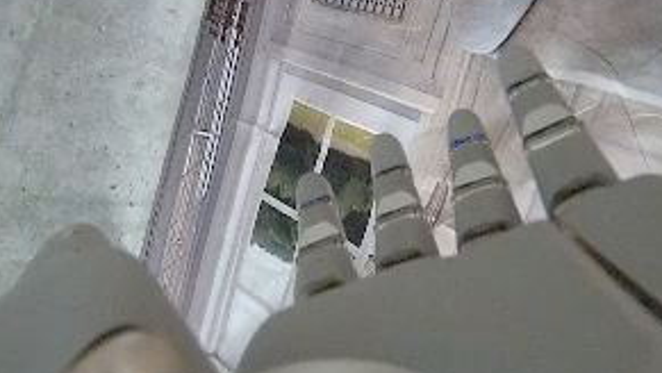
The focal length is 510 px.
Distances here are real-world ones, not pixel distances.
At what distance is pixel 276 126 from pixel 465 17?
28.1cm

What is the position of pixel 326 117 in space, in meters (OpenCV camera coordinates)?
(-0.005, -0.081, 0.620)

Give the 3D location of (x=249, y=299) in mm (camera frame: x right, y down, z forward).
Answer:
(-110, 136, 701)

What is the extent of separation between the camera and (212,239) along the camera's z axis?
0.740 meters

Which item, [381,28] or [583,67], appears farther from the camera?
[381,28]

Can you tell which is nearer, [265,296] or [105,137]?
[265,296]

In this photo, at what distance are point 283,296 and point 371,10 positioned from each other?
1.138 ft

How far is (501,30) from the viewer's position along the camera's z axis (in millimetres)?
493

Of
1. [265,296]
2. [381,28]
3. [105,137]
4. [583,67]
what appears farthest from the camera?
[105,137]

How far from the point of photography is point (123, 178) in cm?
84.2

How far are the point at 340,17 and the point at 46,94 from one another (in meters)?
0.426

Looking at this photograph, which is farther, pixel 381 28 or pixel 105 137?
pixel 105 137

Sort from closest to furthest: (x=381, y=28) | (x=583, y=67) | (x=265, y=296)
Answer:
(x=583, y=67) < (x=381, y=28) < (x=265, y=296)

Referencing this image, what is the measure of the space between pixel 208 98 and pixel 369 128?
0.273m

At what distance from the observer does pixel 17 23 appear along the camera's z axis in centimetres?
64.2

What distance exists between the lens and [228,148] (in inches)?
28.45

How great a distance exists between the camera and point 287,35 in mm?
658

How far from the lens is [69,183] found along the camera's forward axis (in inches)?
30.62

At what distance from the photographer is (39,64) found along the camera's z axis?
2.238 ft

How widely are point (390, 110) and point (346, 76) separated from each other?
2.91 inches

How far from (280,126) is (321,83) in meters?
0.084

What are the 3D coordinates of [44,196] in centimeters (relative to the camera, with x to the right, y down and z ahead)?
(-42.5, 1.1, 75.9)

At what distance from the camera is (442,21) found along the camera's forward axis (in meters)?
0.529
